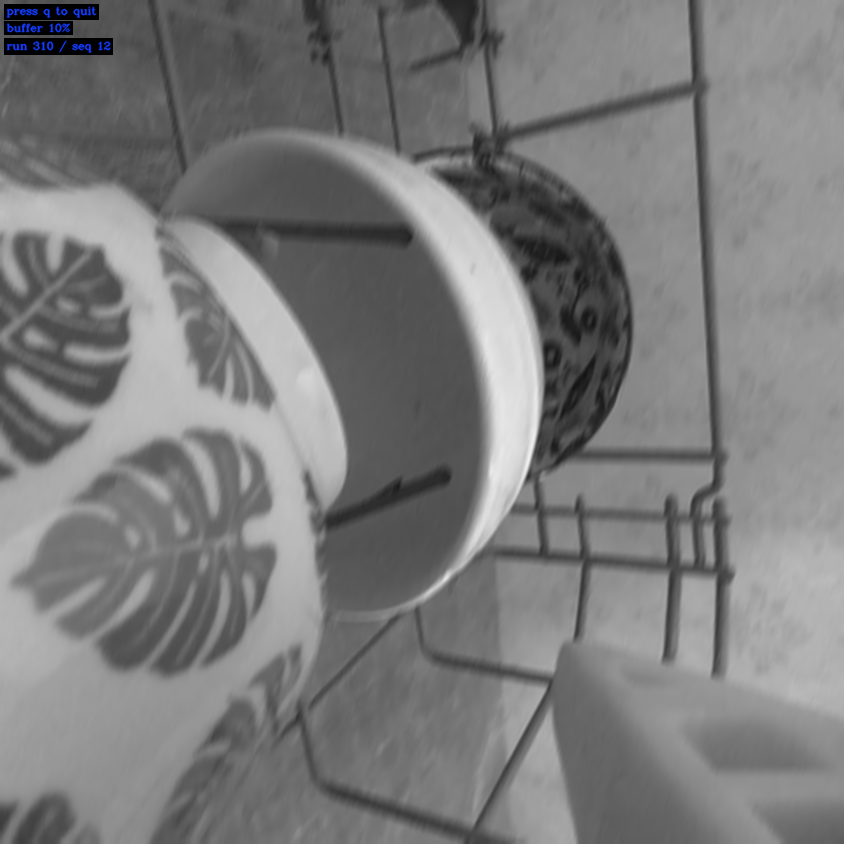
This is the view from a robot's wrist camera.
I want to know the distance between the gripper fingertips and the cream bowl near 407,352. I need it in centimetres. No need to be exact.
Around 7 centimeters, I'd say.
